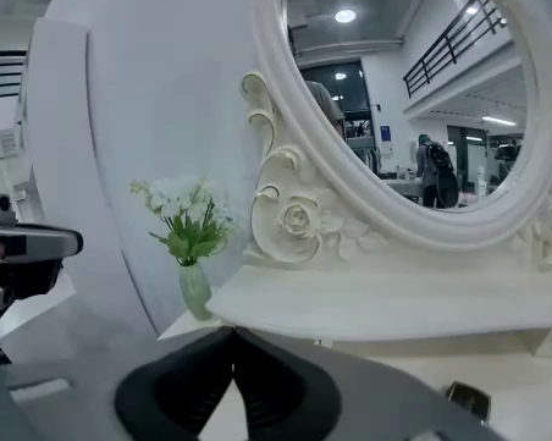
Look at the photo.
Determine whether the spot at column 296, row 208 is located at a distance greater than 0.2 m from the camera.
Answer:
Yes.
I'm wondering how far the spot at column 258, row 329 is from the spot at column 348, row 323. In metres, please. Digits only.
Answer:
0.110
Compute the depth of the spot at column 258, row 329 in camera coordinates. In metres, please. Digits only.
Answer:
0.204
At what distance from the camera does the spot at column 89, row 169 appear, in metres? Digits only.
Answer:
0.488
what depth is the spot at column 348, row 323 at
In metres, please. Digits only.
Answer:
0.202
I need to know if the spot at column 355, row 160 is closer than 0.6 m to the camera.
Answer:
Yes.
Let me check the distance from the spot at column 296, row 208 to the spot at column 355, row 160. In metres, please. Digits only.
Answer:
0.108
